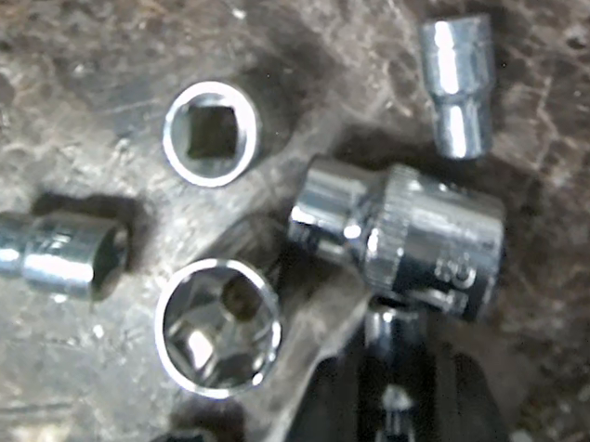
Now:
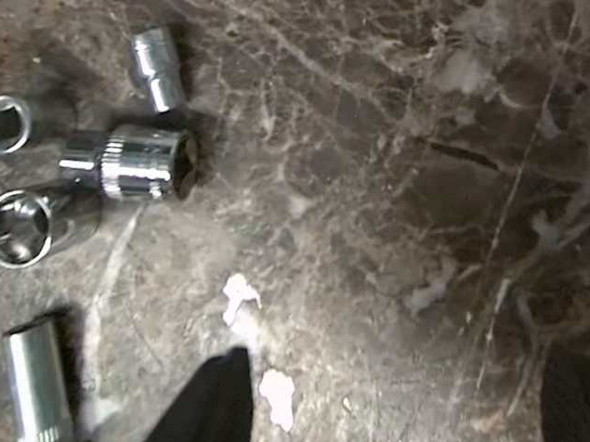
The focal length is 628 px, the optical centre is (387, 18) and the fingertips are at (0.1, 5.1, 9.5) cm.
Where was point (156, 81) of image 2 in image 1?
[460, 106]
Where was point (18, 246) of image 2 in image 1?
[195, 336]
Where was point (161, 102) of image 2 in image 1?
[460, 142]
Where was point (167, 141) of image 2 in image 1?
[487, 226]
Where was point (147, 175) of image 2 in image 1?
[445, 274]
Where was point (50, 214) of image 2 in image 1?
[263, 298]
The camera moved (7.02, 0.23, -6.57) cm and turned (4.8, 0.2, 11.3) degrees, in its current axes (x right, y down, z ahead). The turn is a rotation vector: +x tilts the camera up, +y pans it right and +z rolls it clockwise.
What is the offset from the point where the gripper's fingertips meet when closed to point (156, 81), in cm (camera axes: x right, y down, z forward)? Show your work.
Same point in image 1: (460, 106)
Lens distortion: small
Without the rotation = (460, 106) rotated by (-4.8, -0.2, -11.3) degrees = (480, 144)
Shift in x = 480 - 156 = 324 px
Pixels from centre = 480 - 387 = 93 px
Depth = (focal length * move right - pixels from centre * move ahead) / shift = (628 * 7.02 - 93 * (-6.57)) / 324 = (4408.56 - (-611.01)) / 324 = 5019.57 / 324 = 15.5 cm
Right of the camera ≈ -5.7 cm
Down from the camera ≈ 1.4 cm
Offset = (right, down, depth) - fingertips = (-5.7, 1.4, 15.5) - (0.1, 5.1, 9.5) = (-5.8, -3.7, 6.0) cm
Would closing now pinch that exact spot? no
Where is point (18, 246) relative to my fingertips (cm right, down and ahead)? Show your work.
Same point in image 1: (195, 336)
Lens distortion: small
Without the rotation = (195, 336) rotated by (-4.8, -0.2, -11.3) degrees = (258, 439)
Shift in x = 258 - 18 = 240 px
Pixels from centre = 258 - 387 = -129 px
Depth = (focal length * move right - pixels from centre * move ahead) / shift = (628 * 7.02 - (-129) * (-6.57)) / 240 = (4408.56 - 847.53) / 240 = 3561.03 / 240 = 14.8 cm
Right of the camera ≈ -8.7 cm
Down from the camera ≈ 5.0 cm
Offset = (right, down, depth) - fingertips = (-8.7, 5.0, 14.8) - (0.1, 5.1, 9.5) = (-8.8, -0.1, 5.3) cm
Would closing now pinch that exact spot? no
